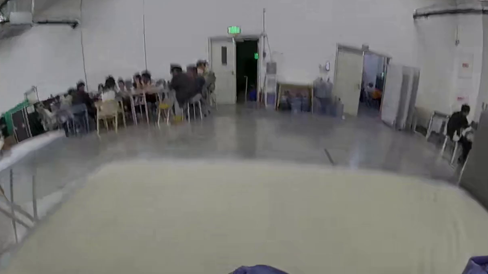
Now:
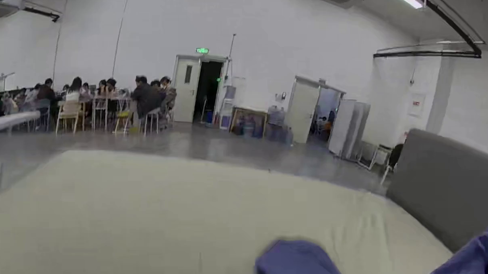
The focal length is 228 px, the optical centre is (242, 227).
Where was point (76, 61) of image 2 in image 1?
[104, 60]
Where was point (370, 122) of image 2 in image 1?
[422, 87]
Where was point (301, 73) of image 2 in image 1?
[342, 41]
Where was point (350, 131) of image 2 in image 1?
[402, 99]
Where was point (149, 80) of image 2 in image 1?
[185, 67]
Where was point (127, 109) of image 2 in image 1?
[167, 99]
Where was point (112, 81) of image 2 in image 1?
[146, 74]
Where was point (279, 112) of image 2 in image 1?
[325, 84]
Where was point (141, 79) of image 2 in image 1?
[176, 69]
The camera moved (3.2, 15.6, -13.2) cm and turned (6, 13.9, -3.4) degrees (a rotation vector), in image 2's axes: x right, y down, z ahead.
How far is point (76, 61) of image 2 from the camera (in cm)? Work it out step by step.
Same point in image 1: (104, 60)
Lens distortion: too large to triangulate
Estimated depth ≈ 471.3 cm
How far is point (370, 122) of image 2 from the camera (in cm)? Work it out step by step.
Same point in image 1: (422, 87)
Lens distortion: too large to triangulate
Estimated depth ≈ 657.1 cm
